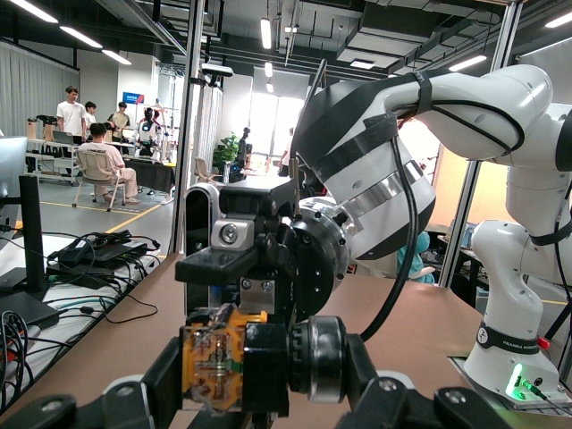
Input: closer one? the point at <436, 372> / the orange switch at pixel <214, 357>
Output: the orange switch at pixel <214, 357>
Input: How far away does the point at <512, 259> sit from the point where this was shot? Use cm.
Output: 81 cm
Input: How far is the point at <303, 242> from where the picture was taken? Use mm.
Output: 307 mm
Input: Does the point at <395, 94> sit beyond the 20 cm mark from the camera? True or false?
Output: true
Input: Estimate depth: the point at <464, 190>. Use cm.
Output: 162 cm
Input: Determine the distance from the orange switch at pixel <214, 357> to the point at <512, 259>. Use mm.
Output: 884 mm
